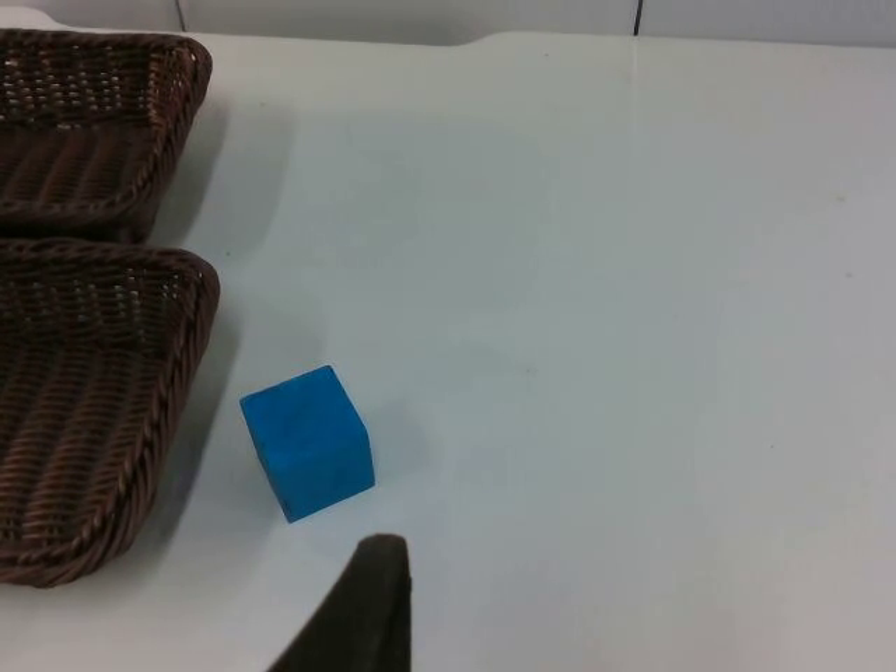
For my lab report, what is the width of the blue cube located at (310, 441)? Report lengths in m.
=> 0.052 m.
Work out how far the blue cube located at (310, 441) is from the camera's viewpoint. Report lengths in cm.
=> 40.6 cm.
